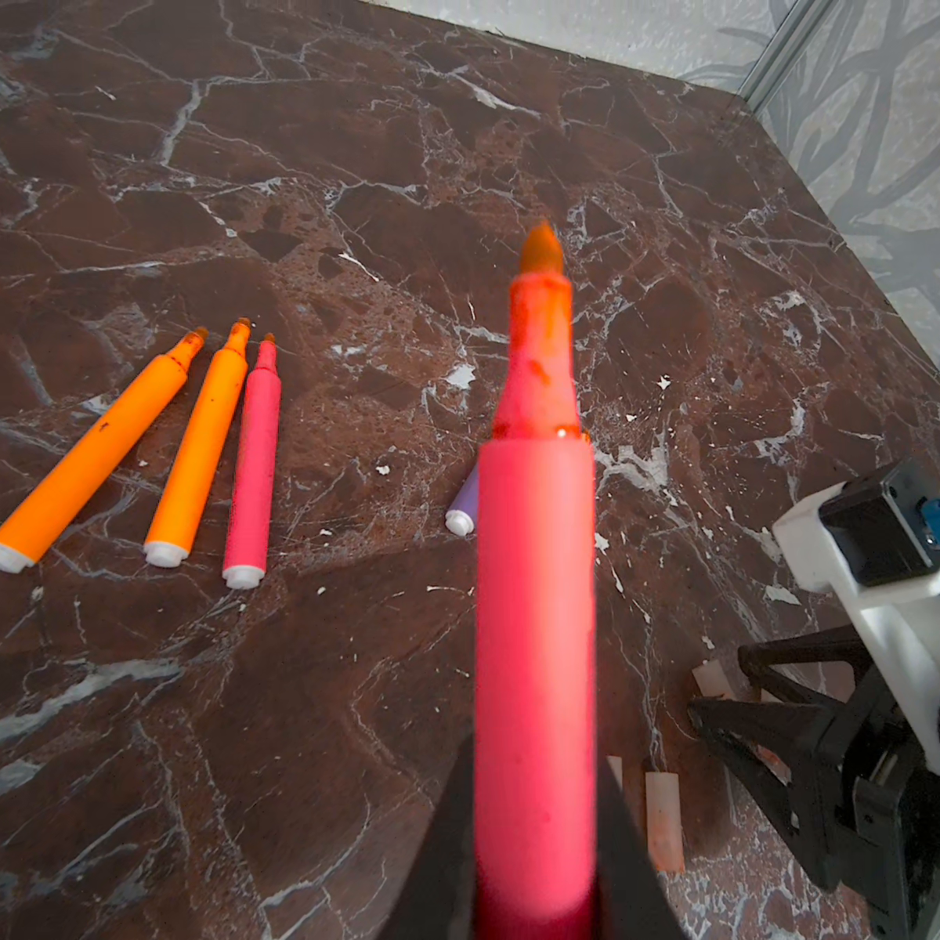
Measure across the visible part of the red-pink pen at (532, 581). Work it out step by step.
Real size ≈ 1.4 cm
Edge pixels: (477, 581), (594, 582)
Apparent size = √((594 − 477)² + (582 − 581)²) = 117 px
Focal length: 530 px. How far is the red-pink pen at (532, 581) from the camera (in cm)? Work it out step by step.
Depth = focal length × real size / apparent size = 530 × 1.4 / 117 = 6.3 cm
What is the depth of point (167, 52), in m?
0.34
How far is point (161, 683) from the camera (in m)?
0.20
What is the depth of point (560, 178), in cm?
45.7
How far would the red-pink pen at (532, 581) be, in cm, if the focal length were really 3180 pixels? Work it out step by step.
Depth = focal length × real size / apparent size = 3180 × 1.4 / 117 = 38.1 cm
